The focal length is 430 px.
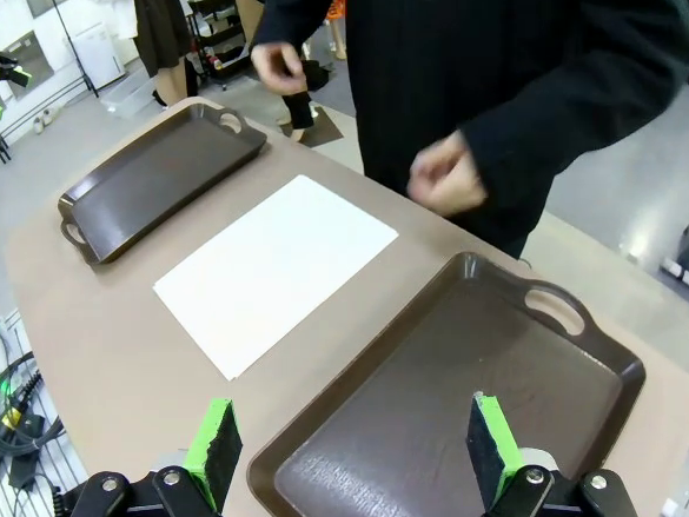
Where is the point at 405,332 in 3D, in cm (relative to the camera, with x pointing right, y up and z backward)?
(7.1, -8.6, -48.9)

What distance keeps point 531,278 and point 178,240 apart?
0.525m

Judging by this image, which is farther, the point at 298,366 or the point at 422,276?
the point at 422,276

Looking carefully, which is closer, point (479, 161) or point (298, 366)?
point (479, 161)

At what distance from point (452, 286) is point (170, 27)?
1934 millimetres

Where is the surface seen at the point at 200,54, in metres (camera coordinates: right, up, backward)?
(-0.977, 1.392, -2.567)

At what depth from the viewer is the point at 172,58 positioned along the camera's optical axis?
183.7 centimetres

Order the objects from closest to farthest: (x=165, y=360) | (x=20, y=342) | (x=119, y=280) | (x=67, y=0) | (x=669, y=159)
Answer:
(x=165, y=360), (x=119, y=280), (x=20, y=342), (x=669, y=159), (x=67, y=0)

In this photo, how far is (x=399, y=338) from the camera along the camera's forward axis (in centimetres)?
48.5

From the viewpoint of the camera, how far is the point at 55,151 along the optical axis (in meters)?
2.580

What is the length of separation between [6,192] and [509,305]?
3323mm

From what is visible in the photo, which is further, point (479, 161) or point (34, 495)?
point (34, 495)

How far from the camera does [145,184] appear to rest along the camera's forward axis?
0.753m

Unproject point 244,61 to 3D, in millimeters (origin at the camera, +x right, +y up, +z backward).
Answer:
(-707, 1392, -2742)

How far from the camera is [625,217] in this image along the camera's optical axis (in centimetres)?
170.9

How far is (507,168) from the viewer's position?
41.6 centimetres

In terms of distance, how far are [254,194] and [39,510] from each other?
2.235 ft

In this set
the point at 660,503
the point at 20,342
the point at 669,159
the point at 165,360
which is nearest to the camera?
the point at 660,503

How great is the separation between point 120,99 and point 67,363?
3.040 metres

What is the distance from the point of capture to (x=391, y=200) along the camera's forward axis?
2.111ft

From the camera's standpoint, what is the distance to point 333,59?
9.534ft

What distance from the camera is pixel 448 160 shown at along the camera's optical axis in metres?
0.448

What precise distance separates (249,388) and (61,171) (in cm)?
271.6
